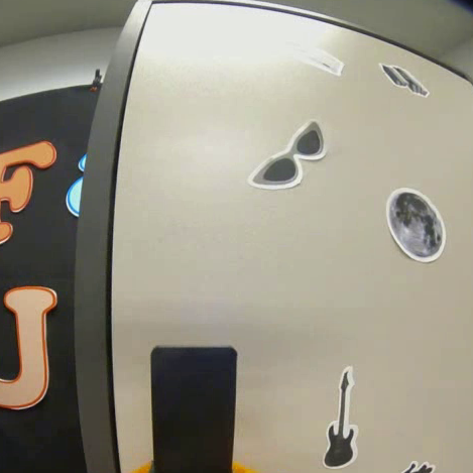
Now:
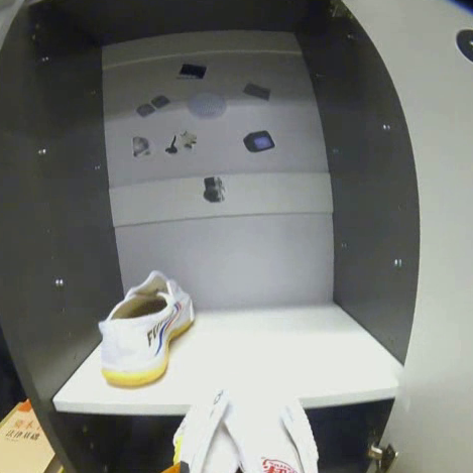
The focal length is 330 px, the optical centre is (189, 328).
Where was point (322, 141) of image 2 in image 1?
hidden
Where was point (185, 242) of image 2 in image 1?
hidden
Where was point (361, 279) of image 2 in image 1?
hidden
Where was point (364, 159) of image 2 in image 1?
hidden
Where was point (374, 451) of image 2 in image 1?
out of view
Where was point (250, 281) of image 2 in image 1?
hidden
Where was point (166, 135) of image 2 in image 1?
hidden
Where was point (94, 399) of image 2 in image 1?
out of view
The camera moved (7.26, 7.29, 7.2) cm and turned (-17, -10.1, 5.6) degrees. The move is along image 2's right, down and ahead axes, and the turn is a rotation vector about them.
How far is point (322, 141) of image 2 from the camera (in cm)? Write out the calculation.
Same point in image 1: hidden, so can't triangulate
Estimated depth ≈ 40.3 cm
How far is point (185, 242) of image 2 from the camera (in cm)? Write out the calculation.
Same point in image 1: hidden, so can't triangulate
Estimated depth ≈ 48.8 cm
